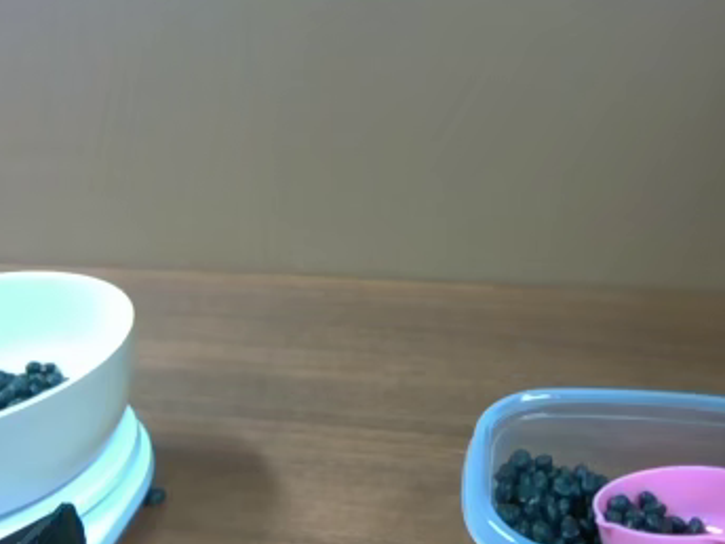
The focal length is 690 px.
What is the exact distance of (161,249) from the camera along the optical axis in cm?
68.1

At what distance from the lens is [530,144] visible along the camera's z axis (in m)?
0.572

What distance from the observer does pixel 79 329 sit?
407 millimetres

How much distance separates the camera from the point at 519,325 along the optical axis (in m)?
0.545

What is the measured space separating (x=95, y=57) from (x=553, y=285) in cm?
44.9

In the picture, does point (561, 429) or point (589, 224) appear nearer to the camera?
point (561, 429)

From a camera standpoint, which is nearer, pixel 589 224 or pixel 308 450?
pixel 308 450

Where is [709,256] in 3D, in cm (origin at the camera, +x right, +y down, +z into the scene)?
(30.6, -1.4, 57.7)

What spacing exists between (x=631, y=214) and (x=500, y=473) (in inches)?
13.65

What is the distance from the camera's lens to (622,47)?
0.529 m

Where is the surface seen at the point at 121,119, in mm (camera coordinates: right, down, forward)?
(-214, -136, 636)

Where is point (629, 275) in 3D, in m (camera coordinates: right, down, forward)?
(0.241, 0.003, 0.598)

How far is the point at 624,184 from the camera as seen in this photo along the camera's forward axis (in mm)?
569

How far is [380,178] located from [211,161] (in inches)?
6.09

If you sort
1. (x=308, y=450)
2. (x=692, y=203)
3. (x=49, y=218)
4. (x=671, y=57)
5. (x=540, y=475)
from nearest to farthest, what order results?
(x=540, y=475) → (x=308, y=450) → (x=671, y=57) → (x=692, y=203) → (x=49, y=218)

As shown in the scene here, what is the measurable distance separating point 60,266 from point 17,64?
19.0 cm

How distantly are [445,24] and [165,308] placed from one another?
333mm

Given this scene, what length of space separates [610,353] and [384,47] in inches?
11.94

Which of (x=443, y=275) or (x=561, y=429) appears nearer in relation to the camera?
(x=561, y=429)

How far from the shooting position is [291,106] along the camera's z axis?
600mm

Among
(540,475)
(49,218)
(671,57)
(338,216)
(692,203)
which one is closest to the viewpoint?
(540,475)

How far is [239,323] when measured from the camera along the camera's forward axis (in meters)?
0.571

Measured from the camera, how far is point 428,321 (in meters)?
0.560
